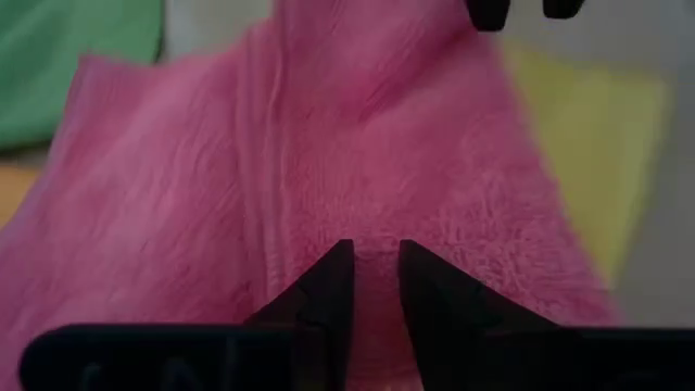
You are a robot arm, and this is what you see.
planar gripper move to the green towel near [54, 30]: Left by 17.9 cm, up by 7.8 cm
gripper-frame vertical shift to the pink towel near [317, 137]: Up by 3.2 cm
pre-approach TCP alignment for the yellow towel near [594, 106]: Right by 9.7 cm, up by 4.1 cm
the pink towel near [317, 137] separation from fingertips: 5.3 cm
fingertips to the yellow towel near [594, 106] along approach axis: 6.1 cm
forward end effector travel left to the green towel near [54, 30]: 12.1 cm
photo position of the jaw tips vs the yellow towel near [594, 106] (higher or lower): Lower
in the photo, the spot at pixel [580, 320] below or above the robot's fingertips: Below
